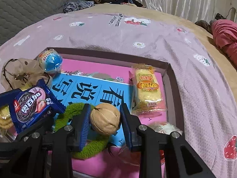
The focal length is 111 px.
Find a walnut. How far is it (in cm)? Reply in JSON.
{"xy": [104, 119], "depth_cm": 9.6}
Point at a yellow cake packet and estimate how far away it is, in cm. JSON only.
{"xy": [146, 89], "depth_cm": 15.8}
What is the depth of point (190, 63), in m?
0.245
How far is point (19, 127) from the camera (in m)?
0.088
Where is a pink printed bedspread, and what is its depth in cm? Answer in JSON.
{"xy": [143, 37], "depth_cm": 34.1}
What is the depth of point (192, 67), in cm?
23.4
